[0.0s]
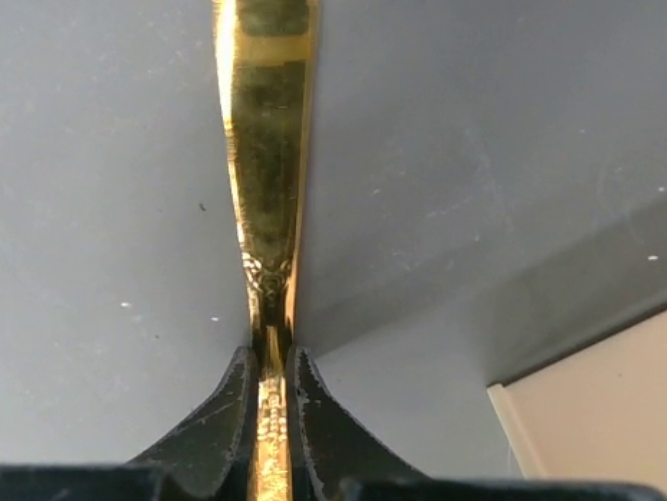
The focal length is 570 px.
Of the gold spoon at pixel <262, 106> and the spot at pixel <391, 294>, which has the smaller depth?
the gold spoon at pixel <262, 106>

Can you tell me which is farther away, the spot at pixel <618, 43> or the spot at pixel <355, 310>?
the spot at pixel <355, 310>

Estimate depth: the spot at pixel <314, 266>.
0.139 metres

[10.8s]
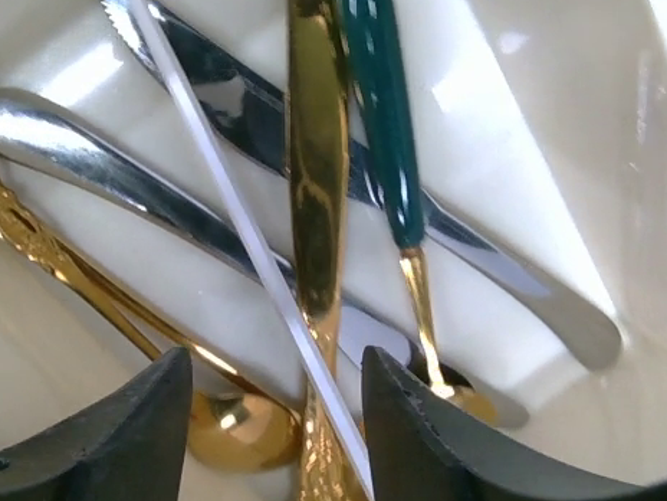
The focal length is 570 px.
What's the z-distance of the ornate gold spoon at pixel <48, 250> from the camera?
0.160 metres

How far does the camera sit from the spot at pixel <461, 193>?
0.195 metres

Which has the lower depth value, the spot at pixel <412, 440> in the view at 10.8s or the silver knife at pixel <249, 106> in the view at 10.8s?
the spot at pixel <412, 440> in the view at 10.8s

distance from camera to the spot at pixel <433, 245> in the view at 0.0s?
0.139 metres

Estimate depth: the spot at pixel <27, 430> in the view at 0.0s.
0.156 metres

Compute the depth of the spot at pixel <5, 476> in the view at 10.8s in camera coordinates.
0.065 metres

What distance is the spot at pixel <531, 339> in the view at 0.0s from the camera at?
0.153 metres

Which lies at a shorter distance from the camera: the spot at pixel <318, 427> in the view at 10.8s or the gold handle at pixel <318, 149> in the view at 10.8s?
the gold handle at pixel <318, 149> in the view at 10.8s

